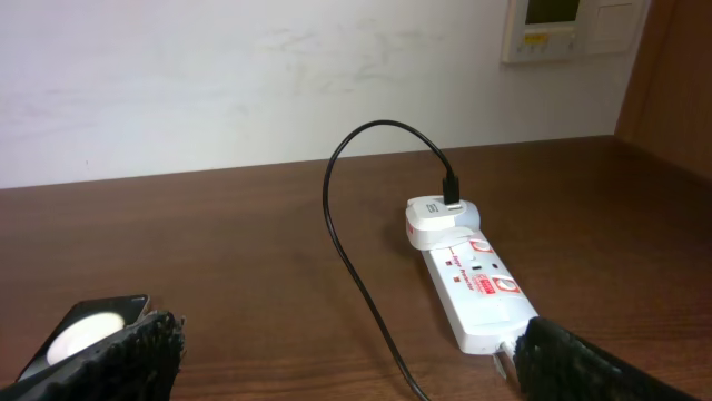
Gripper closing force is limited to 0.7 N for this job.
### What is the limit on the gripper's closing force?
0.7 N

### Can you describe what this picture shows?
A white power strip with an adapter and a black cable plugged into it sits on a dark brown wooden surface against a white wall, with a dark object bearing a white round patch at the lower left and dark gripper fingers at the bottom edge.

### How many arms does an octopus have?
Eight

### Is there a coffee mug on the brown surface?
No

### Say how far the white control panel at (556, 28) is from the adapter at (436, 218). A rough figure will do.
43 cm or so.

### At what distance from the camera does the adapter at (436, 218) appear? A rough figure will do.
It's roughly 35 cm from the lens.

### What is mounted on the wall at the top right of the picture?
A white control panel with a screen

